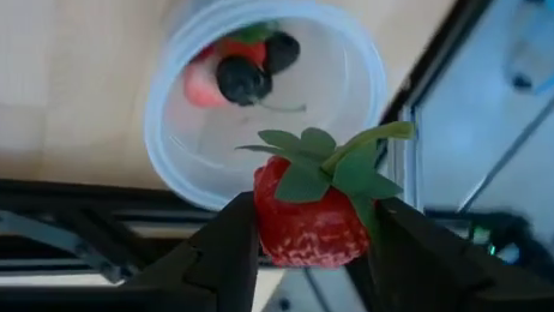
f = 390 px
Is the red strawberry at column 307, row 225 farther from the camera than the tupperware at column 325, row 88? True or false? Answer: False.
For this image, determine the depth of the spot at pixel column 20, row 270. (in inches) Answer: 10.4 inches.
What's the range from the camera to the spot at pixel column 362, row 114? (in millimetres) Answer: 186 millimetres.
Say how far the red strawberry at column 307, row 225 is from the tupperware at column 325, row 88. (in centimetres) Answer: 20.0 centimetres.
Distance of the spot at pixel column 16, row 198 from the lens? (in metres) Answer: 0.232 metres.
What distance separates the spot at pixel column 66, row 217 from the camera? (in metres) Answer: 0.239 metres.
